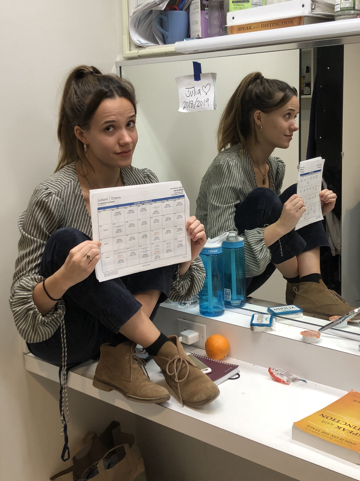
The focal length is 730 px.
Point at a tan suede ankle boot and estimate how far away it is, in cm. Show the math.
Location: (127, 375)
Edges: (100, 354), (162, 402)
Size in pixels = sqrt((162 - 100)^2 + (402 - 354)^2) = 78 px
Real size: about 19.7 cm
Depth = focal length * real size / size in pixels = 730 * 19.7 / 78 = 184.4 cm
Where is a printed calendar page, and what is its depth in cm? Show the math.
Location: (139, 227)
Edges: (101, 245), (188, 206)
Size in pixels = sqrt((188 - 101)^2 + (245 - 206)^2) = 95 px
Real size: about 23.7 cm
Depth = focal length * real size / size in pixels = 730 * 23.7 / 95 = 182.1 cm
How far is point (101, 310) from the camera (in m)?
1.79
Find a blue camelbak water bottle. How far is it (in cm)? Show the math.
Location: (212, 278)
Edges: (211, 315), (216, 237)
Size in pixels = sqrt((216 - 211)^2 + (315 - 237)^2) = 78 px
Real size: about 22.7 cm
Depth = focal length * real size / size in pixels = 730 * 22.7 / 78 = 212.4 cm
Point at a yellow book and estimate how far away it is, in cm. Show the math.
Location: (273, 24)
Edges: (228, 30), (324, 19)
Size in pixels = sqrt((324 - 228)^2 + (30 - 19)^2) = 97 px
Real size: about 26.0 cm
Depth = focal length * real size / size in pixels = 730 * 26.0 / 97 = 195.7 cm
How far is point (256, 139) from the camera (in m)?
2.09
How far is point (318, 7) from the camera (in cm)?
191.7
